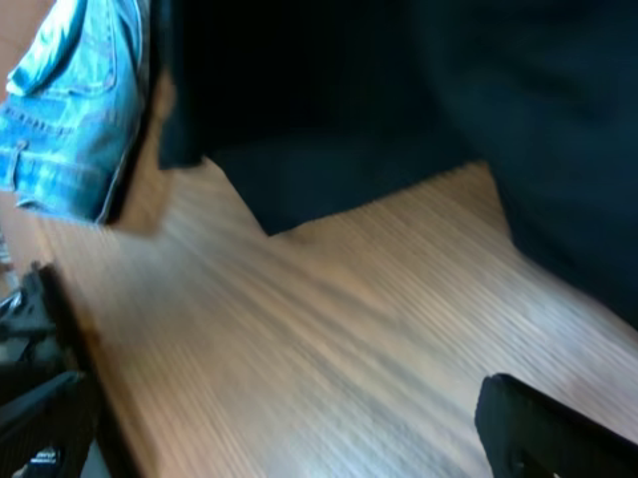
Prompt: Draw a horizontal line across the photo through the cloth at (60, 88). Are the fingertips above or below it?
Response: below

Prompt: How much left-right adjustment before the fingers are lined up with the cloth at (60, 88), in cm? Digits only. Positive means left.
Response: +22.5

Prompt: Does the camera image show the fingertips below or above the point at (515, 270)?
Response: below

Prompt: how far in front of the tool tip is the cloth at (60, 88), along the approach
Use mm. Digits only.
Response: 371

